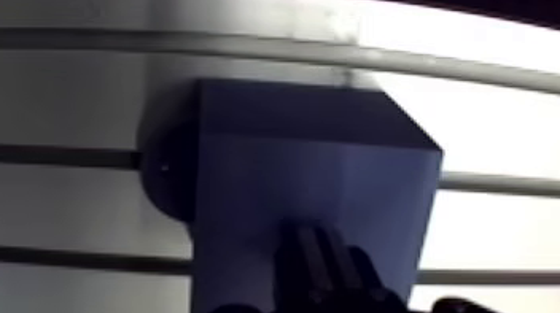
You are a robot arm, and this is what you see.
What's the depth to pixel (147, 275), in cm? 26.7 centimeters
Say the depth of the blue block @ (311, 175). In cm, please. 18.0 centimeters
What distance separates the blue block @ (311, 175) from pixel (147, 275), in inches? 4.7 inches
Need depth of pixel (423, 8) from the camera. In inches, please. 9.3 inches
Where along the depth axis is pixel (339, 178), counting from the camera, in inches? 7.2 inches
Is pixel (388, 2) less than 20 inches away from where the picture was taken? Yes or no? yes
